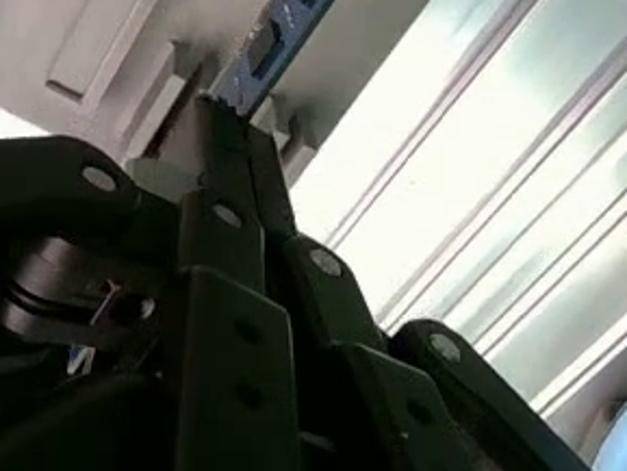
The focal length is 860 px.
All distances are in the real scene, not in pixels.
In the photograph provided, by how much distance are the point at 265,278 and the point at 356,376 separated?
0.028 meters

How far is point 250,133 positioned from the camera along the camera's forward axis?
0.515ft

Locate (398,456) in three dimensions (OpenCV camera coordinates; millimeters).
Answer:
(8, 22, 88)

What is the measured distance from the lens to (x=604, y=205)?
31.9 cm

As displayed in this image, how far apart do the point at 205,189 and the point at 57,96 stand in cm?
15.2

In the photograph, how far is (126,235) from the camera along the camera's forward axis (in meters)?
0.111

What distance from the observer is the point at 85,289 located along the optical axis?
0.106 meters

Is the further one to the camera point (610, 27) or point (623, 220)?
point (623, 220)

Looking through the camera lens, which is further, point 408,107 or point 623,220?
point 623,220

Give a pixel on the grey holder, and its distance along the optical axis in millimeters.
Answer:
[113,18], 249 millimeters

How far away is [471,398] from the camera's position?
118mm

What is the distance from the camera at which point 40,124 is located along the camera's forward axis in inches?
10.79

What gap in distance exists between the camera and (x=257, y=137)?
157 millimetres

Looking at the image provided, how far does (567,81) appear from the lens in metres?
0.292

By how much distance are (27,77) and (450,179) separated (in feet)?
0.483

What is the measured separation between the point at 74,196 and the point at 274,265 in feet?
0.113

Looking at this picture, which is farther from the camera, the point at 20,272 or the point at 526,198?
the point at 526,198

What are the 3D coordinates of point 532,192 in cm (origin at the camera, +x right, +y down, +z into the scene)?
(7.4, -1.5, 31.4)
